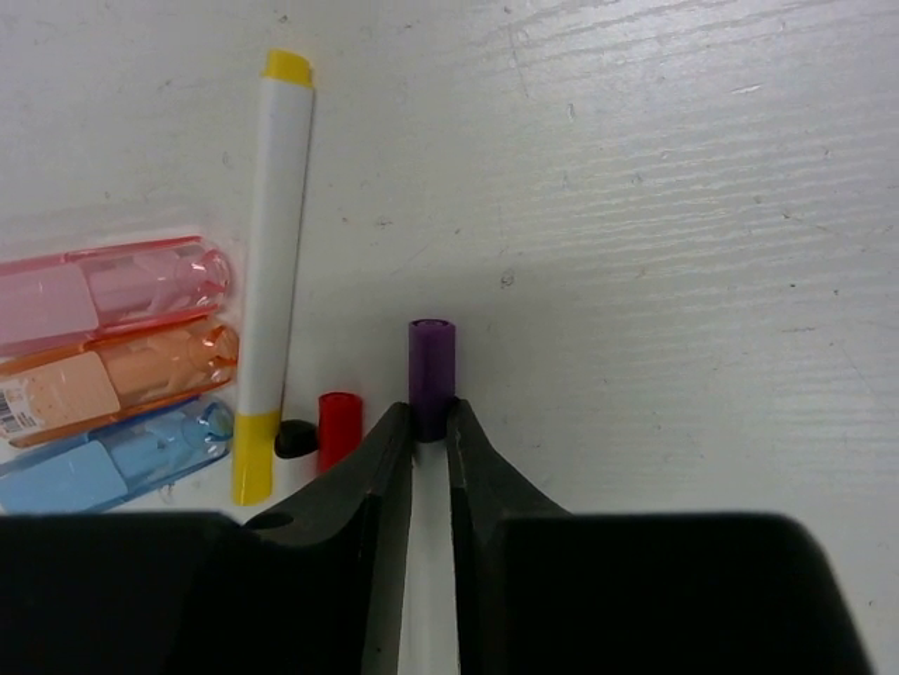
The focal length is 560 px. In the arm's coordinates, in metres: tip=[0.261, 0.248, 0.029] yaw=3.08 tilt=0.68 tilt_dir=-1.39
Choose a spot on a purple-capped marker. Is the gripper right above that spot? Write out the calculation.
Purple-capped marker: pixel (430, 359)
Going straight down, the gripper lands at: (432, 413)
Offset right in the image ≈ 0.001 m
Offset up in the image ≈ 0.016 m
Image right, in the arm's axes = (cos(yaw), sin(yaw)) = (cos(3.08), sin(3.08)) = (-0.998, 0.062)
Image up, in the arm's axes = (-sin(yaw), cos(yaw)) = (-0.062, -0.998)
Move = offset right × image right + offset up × image up = 0.001 × (-0.998, 0.062) + 0.016 × (-0.062, -0.998) = (-0.002, -0.016) m
Goal = tip + move = (0.261, 0.248) + (-0.002, -0.016) = (0.259, 0.232) m
Length of the move = √((-0.002)² + (-0.016)²) = 0.016 m
Lined up (within 0.02 m)? 0.016 < 0.02, so yes
